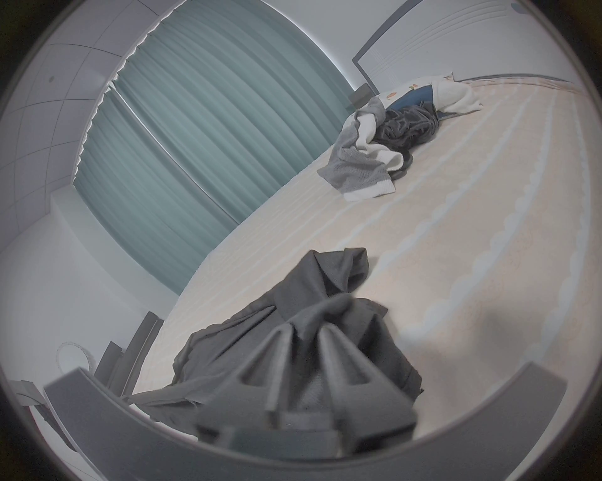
Prompt: At what distance from the camera does point (399,239) appear? Measure in inches.
Response: It's roughly 6.7 inches from the lens.

Prompt: the depth at point (275,186)? Measure in inches.
Response: It's roughly 59.6 inches from the lens.

Prompt: Point (307,91) is less than 69 inches from camera, true?
Response: Yes.

Prompt: closer one? point (303,263) / point (227,185)
Response: The closer one is point (303,263).

